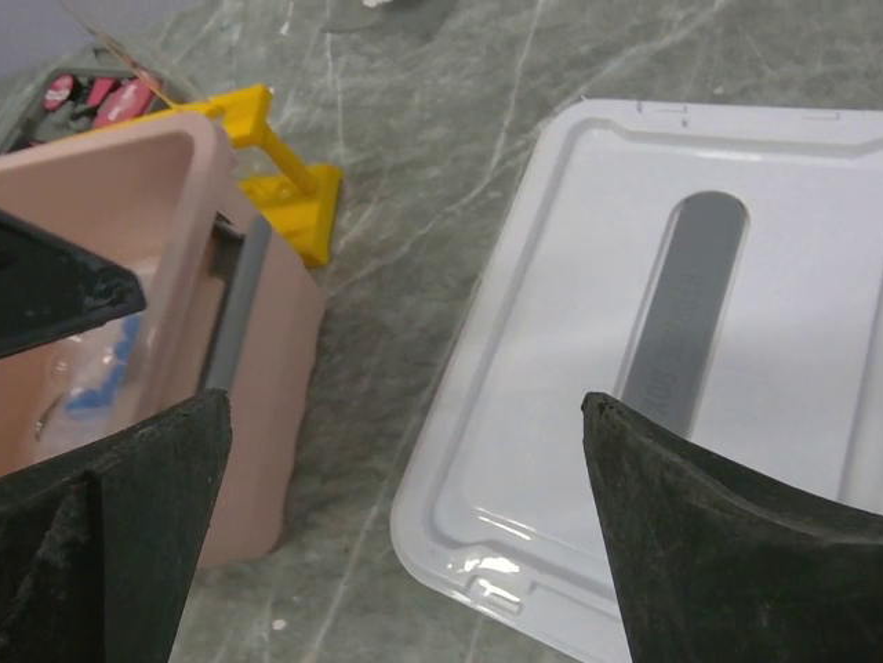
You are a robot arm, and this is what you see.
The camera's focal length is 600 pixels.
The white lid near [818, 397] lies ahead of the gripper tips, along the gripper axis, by 5.8 centimeters.
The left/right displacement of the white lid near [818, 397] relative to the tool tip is 17.1 centimeters to the right.
